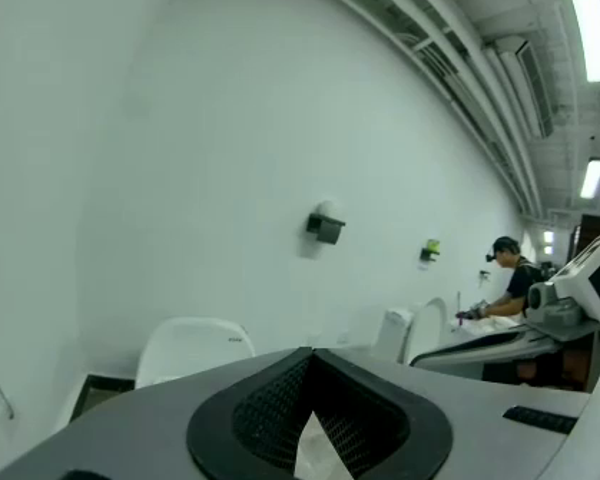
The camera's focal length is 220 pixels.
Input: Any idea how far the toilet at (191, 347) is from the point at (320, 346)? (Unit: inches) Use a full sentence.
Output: Between the toilet at (191, 347) and the point at (320, 346), the distance is 35.6 inches.
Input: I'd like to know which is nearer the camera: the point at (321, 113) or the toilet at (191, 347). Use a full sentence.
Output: For the point at (321, 113) versus the toilet at (191, 347), closer to the camera is the toilet at (191, 347).
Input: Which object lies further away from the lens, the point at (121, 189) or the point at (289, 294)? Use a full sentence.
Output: As for the point at (121, 189) and the point at (289, 294), the farther away is the point at (289, 294).
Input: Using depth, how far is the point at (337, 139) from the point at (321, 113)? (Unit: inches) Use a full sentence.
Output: Going straight from the point at (337, 139) to the point at (321, 113) covers 6.5 inches.
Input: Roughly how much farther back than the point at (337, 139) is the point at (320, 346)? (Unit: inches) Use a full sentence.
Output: The additional distance from the camera to the point at (320, 346), beyond the point at (337, 139), is 7.3 inches.
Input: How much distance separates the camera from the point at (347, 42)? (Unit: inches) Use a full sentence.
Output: The distance between the camera and the point at (347, 42) comes out to 41.7 inches.
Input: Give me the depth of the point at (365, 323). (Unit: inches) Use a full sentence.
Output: The photo places the point at (365, 323) at a depth of 58.8 inches.
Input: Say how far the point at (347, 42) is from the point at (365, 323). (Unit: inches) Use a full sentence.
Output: The point at (365, 323) lies at a distance from the point at (347, 42) of about 75.0 inches.
